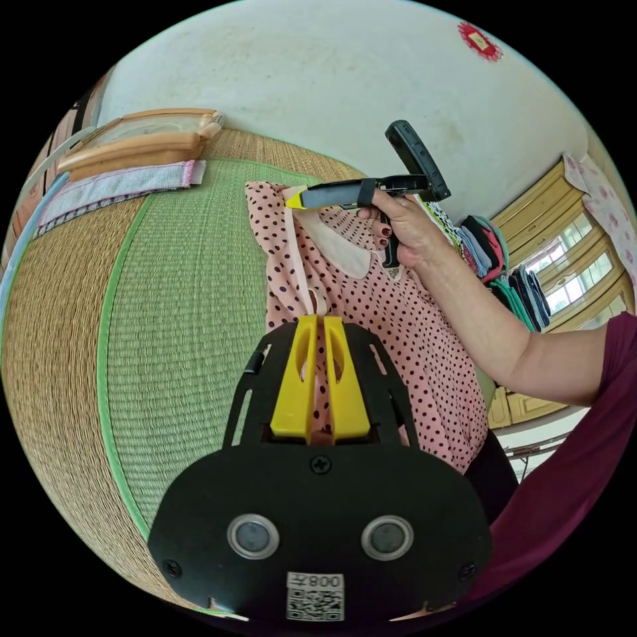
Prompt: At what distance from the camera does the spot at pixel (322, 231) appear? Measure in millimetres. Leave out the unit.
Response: 353

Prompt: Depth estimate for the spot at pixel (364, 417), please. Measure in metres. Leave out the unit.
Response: 0.066

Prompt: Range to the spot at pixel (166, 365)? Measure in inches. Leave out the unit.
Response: 6.0

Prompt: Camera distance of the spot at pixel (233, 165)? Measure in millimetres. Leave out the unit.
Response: 335

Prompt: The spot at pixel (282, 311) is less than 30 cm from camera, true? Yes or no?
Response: Yes.

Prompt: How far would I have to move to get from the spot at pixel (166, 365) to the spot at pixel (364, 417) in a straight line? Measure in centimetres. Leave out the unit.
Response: 19.9

